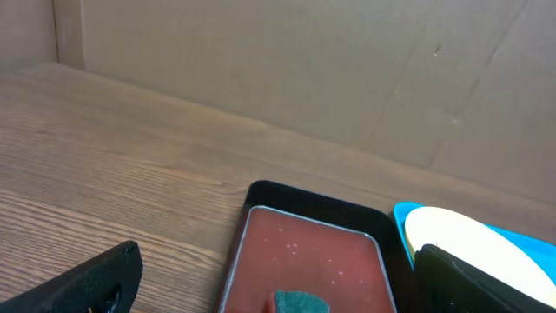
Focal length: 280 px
gripper centering move for the sponge seen at (298, 300): right 1.8 cm / down 14.7 cm
the sponge seen at (298, 300) along-axis offset from the jaw tips: 9.4 cm
fingers to the black tray seen at (317, 207) forward along the tool axis: 22.7 cm
